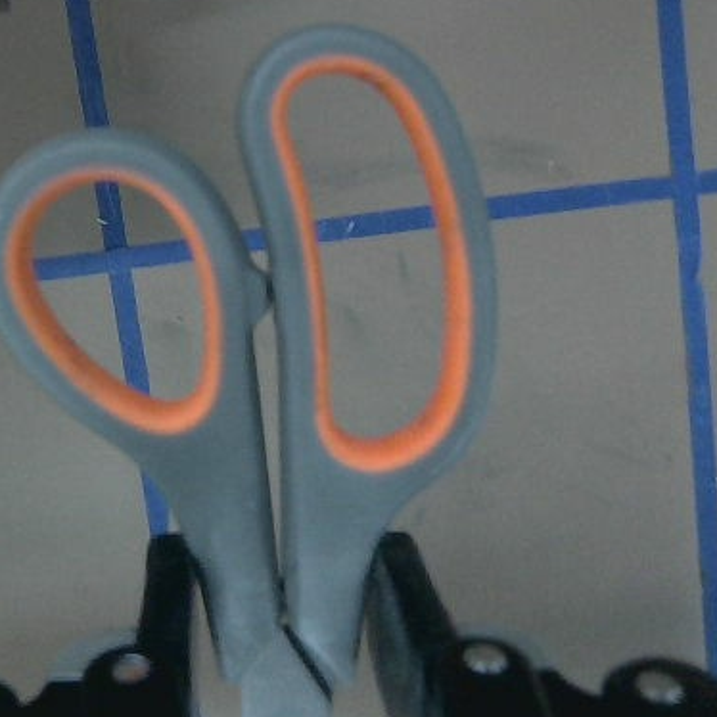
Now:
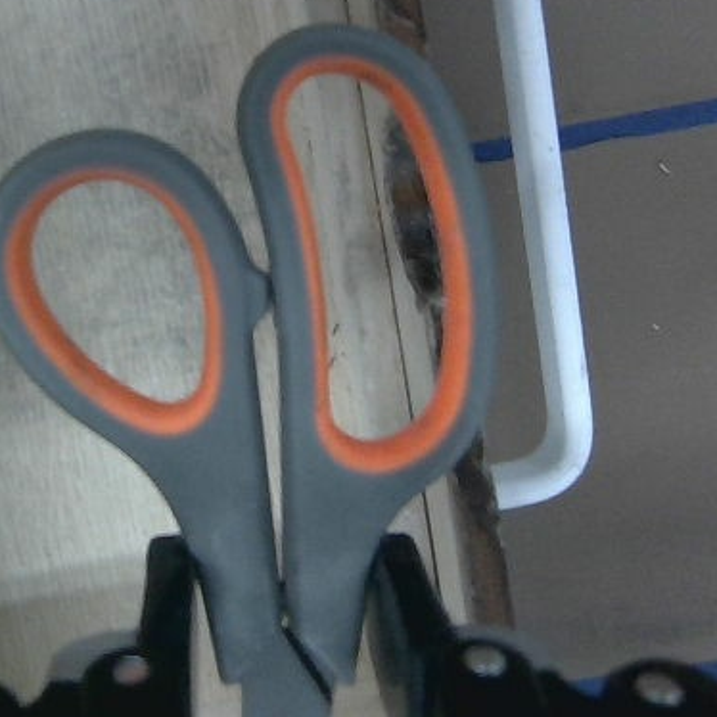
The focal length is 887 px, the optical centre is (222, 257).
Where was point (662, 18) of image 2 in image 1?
out of view
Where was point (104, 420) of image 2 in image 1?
moved
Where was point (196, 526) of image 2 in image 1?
moved
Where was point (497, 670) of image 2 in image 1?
on the gripper
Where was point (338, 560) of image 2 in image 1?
moved
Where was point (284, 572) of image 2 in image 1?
moved
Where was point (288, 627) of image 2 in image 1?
moved
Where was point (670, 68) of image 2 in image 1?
out of view
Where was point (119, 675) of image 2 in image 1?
on the gripper
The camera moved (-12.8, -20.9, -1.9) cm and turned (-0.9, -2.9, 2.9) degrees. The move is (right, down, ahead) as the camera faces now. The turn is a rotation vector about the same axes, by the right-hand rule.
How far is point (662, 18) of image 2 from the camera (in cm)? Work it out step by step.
Match in image 1: out of view, so can't triangulate
Depth ≈ 35.2 cm
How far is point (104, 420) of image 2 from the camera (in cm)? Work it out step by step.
Match in image 1: it moved, so can't triangulate
Depth ≈ 14.2 cm
